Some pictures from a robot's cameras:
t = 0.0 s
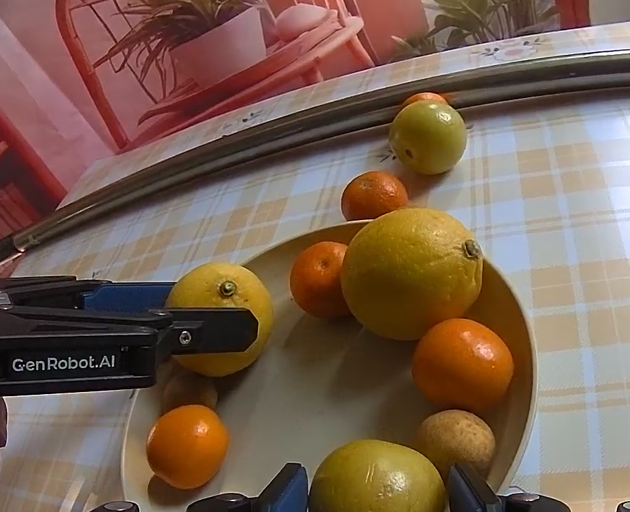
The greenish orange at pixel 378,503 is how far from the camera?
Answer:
11.1 cm.
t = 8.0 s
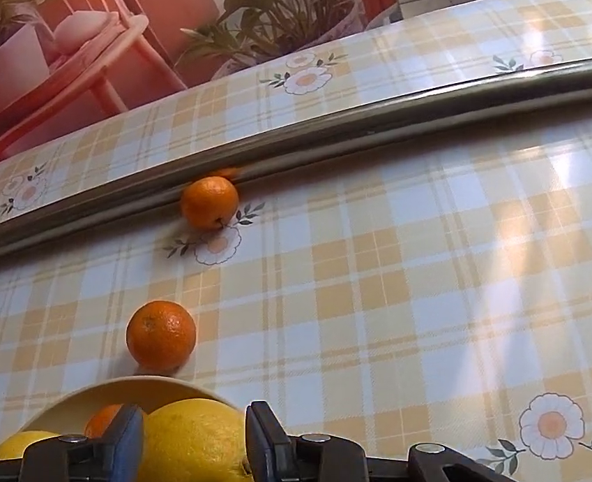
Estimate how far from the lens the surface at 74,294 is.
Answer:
33.2 cm.
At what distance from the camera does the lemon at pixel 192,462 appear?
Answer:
17.8 cm.
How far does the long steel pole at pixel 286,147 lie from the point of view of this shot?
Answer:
32.1 cm.
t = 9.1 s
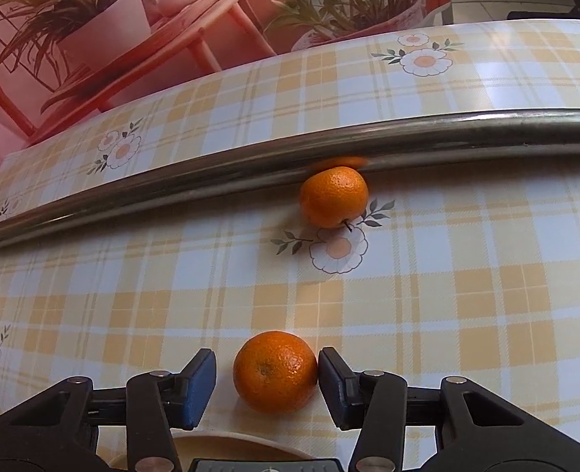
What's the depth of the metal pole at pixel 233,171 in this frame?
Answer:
21.7 cm.
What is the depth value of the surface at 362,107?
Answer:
24.2 cm.
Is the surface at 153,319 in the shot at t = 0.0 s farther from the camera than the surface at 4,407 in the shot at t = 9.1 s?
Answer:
No.
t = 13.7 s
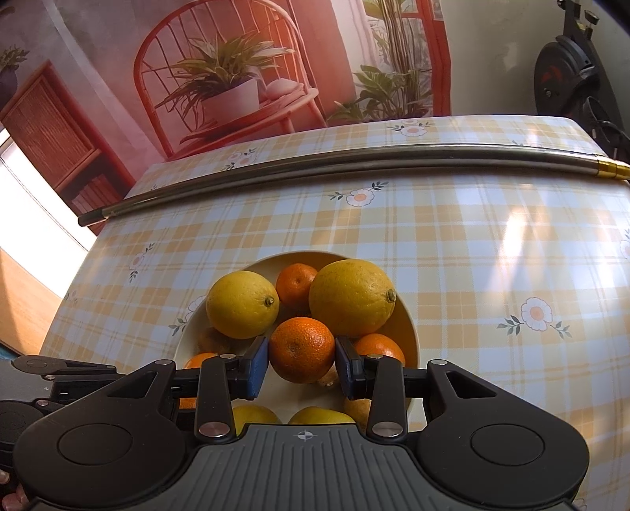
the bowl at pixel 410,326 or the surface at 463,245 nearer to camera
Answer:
The bowl at pixel 410,326.
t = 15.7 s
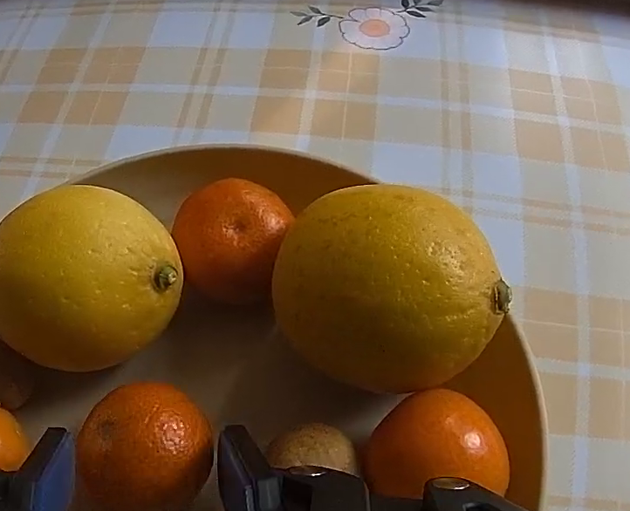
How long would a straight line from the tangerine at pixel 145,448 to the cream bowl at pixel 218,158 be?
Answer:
10.7 cm.
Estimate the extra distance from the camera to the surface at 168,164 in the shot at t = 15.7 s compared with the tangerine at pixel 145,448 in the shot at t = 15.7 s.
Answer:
7.7 cm.
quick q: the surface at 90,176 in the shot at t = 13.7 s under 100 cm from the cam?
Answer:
Yes.
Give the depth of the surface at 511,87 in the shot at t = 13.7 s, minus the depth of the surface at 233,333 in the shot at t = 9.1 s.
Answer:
68.1 cm.
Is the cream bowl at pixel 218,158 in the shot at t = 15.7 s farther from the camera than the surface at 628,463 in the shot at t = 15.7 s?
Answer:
Yes.
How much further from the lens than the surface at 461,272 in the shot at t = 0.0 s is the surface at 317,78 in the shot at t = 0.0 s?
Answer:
59.8 cm.
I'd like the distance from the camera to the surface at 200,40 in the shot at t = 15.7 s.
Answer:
28.0 cm.
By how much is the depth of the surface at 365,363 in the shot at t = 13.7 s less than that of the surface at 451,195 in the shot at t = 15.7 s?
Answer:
12.8 cm.
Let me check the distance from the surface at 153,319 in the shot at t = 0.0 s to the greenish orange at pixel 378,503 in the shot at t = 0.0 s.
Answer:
10.3 cm.
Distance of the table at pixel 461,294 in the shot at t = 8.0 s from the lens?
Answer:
25.1 cm.
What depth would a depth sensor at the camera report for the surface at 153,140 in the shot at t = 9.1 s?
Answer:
30.4 cm.
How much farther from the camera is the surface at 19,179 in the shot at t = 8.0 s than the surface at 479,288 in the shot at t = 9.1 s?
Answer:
29.3 cm.
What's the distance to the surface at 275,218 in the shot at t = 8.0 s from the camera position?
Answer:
31.9 cm.
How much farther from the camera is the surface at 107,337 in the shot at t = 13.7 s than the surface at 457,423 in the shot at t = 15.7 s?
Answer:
16.0 cm.
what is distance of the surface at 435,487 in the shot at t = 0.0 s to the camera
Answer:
11.8 cm.
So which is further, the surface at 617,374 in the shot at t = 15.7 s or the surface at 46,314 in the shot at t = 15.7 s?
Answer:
The surface at 617,374 in the shot at t = 15.7 s.
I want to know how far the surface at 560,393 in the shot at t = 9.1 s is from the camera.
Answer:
12.5 cm.
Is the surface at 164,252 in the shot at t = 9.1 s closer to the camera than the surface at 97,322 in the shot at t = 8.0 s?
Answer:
Yes.
